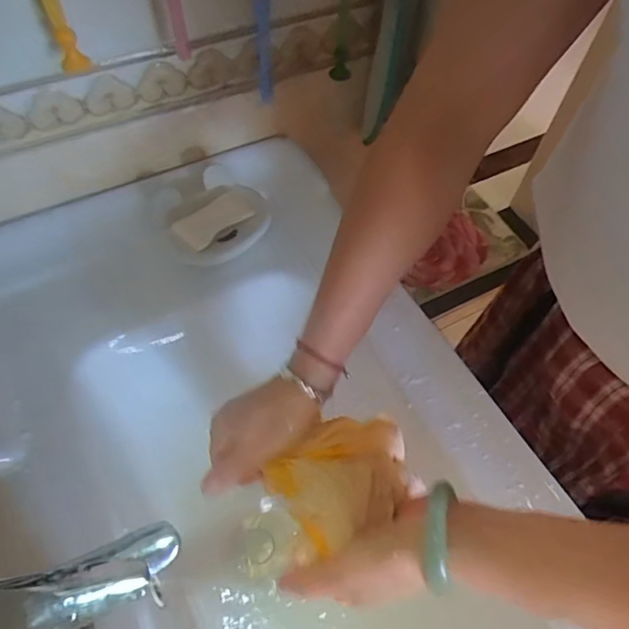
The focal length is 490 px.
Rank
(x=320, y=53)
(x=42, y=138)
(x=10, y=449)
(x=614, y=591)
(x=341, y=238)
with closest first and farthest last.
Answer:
(x=614, y=591) < (x=341, y=238) < (x=10, y=449) < (x=42, y=138) < (x=320, y=53)

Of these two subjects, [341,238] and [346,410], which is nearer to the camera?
[341,238]

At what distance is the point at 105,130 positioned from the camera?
20.30 inches

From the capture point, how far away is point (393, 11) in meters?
0.543

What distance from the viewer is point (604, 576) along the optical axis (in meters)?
0.258

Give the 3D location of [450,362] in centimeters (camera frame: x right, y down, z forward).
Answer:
(13.5, 4.7, 48.9)

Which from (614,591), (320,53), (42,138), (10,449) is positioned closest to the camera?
(614,591)

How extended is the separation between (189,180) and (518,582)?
19.76 inches

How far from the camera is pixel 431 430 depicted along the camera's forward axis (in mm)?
465

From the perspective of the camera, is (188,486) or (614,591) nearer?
(614,591)

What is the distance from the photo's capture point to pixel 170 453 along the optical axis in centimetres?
51.2

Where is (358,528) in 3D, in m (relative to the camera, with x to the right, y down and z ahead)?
(0.030, 0.143, 0.330)

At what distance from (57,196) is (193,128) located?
16.9cm

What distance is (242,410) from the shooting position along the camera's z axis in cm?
38.2

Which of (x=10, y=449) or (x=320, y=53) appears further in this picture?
(x=320, y=53)

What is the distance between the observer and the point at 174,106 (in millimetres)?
535

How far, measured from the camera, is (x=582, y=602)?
0.255 m

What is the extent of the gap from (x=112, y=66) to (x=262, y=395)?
1.153ft

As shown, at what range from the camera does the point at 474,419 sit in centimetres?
46.1

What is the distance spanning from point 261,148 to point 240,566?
0.483m

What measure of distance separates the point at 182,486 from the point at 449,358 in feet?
1.008

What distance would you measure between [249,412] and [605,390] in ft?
0.923

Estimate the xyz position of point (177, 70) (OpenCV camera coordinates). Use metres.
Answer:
(-0.141, -0.250, 0.505)
